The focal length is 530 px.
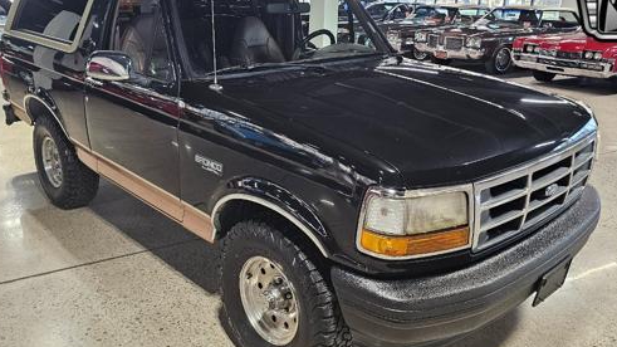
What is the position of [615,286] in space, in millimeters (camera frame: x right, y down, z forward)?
(1921, 705, 3430)

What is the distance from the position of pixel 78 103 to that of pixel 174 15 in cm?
118

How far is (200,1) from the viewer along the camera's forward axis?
2.97 meters

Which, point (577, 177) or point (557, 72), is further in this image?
point (557, 72)

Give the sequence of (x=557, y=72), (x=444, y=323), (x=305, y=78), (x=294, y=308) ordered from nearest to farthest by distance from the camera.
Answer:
1. (x=444, y=323)
2. (x=294, y=308)
3. (x=305, y=78)
4. (x=557, y=72)

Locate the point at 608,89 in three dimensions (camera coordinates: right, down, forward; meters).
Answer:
(6.02, -1.68, 10.89)

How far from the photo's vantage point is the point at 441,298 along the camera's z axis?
1.92 meters

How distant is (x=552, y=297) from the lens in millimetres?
3256

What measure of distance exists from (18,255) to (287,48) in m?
2.28

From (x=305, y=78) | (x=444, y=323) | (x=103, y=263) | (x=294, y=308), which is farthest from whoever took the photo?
(x=103, y=263)

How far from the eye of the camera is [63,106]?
3693 millimetres

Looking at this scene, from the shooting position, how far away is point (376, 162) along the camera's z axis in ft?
6.25

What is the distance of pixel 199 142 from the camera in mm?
2544

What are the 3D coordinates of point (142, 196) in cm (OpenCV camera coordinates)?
(-100, 14, 316)

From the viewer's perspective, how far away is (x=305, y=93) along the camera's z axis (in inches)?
101

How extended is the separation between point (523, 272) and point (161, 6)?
2.20 meters

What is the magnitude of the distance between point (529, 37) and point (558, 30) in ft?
5.11

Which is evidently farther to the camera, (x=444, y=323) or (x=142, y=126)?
(x=142, y=126)

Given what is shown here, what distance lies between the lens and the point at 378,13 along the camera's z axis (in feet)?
56.9

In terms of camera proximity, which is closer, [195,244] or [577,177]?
[577,177]

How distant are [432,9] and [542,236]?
1383 cm

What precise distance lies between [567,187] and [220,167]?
1.61 metres

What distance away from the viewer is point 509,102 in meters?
2.62
